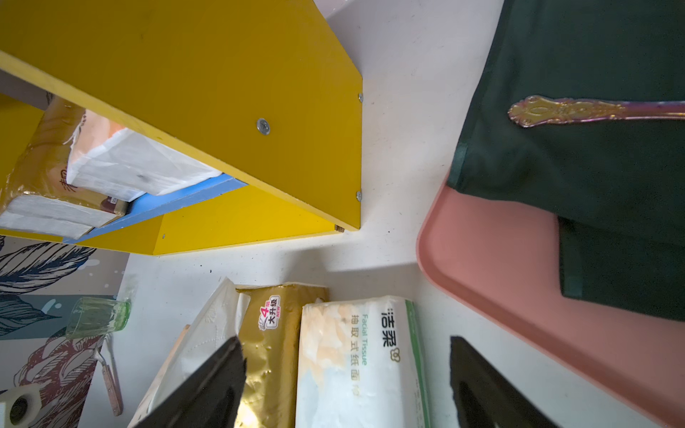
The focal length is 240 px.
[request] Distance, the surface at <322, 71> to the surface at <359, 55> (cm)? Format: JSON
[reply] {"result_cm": 13.3}
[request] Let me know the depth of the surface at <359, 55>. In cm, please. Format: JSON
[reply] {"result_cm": 33.7}
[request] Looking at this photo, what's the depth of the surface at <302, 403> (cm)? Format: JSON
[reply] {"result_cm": 17.6}
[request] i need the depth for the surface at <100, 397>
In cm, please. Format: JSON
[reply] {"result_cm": 47.9}
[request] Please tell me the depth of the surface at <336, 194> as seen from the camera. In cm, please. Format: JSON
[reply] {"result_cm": 22.7}
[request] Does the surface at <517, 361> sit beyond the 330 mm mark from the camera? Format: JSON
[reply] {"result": false}
